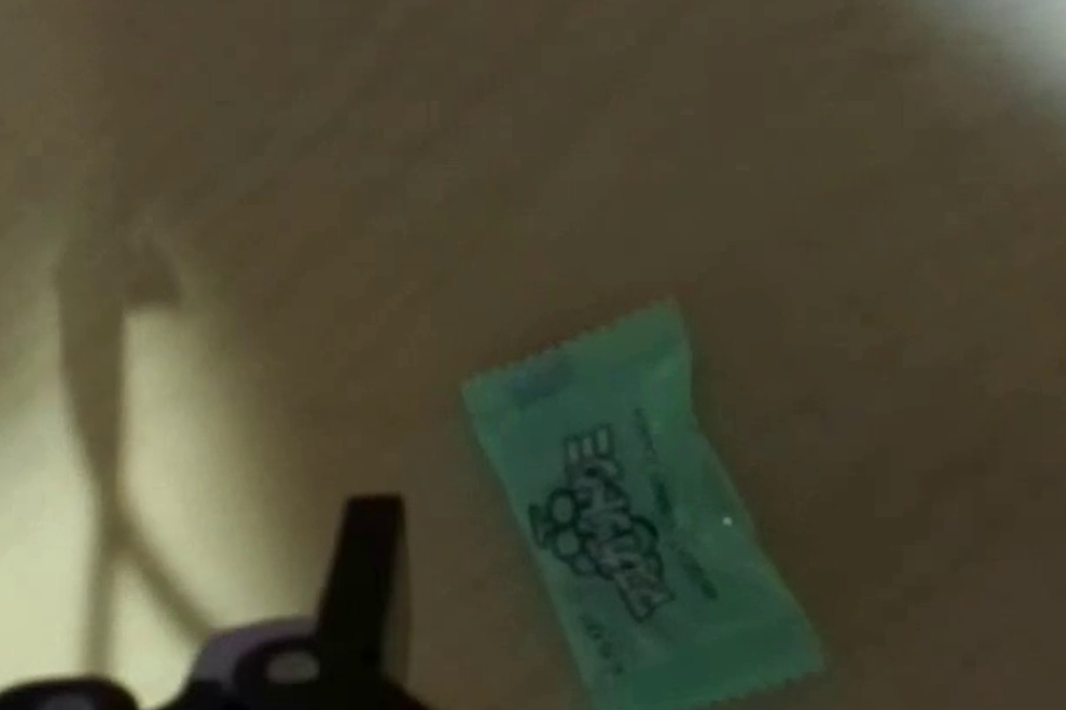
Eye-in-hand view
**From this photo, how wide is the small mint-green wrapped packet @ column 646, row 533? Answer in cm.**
approx. 3.3 cm

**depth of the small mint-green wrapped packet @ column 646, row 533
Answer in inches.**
approx. 7.5 in

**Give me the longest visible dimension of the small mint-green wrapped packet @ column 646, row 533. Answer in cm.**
approx. 5.9 cm

